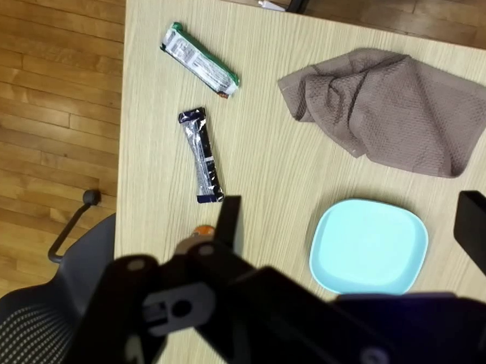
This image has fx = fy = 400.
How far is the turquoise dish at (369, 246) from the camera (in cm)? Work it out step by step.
Actual span ~ 18.7 cm
Edge pixels: (314, 237), (422, 262)
Span in the image = sqrt((422 - 314)**2 + (262 - 237)**2) = 111 px
Depth = focal length * actual span / span in the image = 400 * 18.7 / 111 = 67.4 cm
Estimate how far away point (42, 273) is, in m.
1.717
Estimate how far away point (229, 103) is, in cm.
63.8
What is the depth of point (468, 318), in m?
0.086
